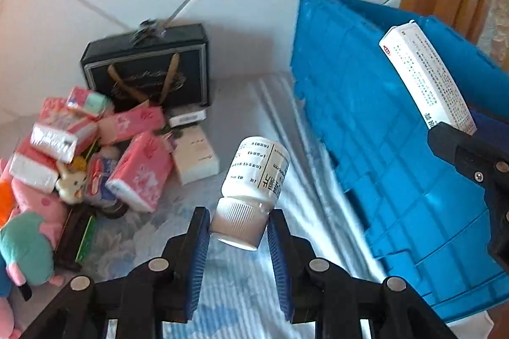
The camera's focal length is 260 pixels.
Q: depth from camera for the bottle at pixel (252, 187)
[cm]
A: 11.2 centimetres
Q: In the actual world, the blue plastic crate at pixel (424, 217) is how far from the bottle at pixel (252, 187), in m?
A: 0.220 metres
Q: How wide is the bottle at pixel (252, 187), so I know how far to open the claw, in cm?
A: 2.5 centimetres
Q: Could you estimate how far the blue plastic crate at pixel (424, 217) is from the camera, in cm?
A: 21.3 centimetres
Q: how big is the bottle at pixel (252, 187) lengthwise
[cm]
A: 5.2 centimetres
